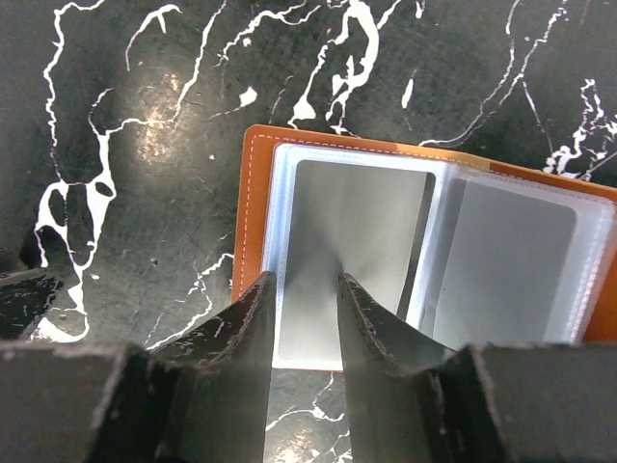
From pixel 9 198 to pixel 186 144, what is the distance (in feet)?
0.235

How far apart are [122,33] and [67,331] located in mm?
123

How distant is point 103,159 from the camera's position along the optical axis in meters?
0.141

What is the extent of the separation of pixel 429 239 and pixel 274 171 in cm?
6.9

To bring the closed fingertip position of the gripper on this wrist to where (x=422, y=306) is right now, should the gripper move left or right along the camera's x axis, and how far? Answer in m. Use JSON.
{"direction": "right", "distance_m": 0.050}

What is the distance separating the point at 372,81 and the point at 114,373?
133 millimetres

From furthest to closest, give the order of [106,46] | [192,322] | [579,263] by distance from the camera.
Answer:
[192,322] → [106,46] → [579,263]

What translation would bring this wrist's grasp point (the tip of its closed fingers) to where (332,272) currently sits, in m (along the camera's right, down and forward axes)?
(0.010, -0.004, 0.009)

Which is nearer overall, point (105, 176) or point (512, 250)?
point (512, 250)

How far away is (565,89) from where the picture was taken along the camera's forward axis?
14.5 cm

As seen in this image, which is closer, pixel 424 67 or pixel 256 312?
pixel 256 312

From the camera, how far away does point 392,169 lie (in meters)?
0.146

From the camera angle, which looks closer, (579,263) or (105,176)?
(579,263)

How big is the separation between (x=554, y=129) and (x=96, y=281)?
196 mm

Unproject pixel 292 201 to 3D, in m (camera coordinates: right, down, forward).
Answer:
(-0.008, -0.013, 0.147)

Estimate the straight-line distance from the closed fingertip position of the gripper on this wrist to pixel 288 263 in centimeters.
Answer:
1.3

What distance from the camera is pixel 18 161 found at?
0.457ft

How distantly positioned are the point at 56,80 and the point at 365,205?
0.121 meters

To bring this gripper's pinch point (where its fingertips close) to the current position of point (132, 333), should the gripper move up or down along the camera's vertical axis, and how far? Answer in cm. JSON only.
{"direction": "down", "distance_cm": 2.3}

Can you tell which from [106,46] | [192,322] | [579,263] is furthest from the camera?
[192,322]

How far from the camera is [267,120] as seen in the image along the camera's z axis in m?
0.141

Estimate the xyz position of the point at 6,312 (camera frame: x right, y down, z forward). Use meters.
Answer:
(-0.100, 0.025, 0.122)

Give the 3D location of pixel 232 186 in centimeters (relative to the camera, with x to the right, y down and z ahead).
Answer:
(-3.1, -1.9, 14.8)

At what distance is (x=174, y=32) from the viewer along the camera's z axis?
0.426 feet

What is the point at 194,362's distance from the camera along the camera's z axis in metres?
0.068

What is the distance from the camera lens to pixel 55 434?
0.030 m

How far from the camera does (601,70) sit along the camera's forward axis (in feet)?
0.472
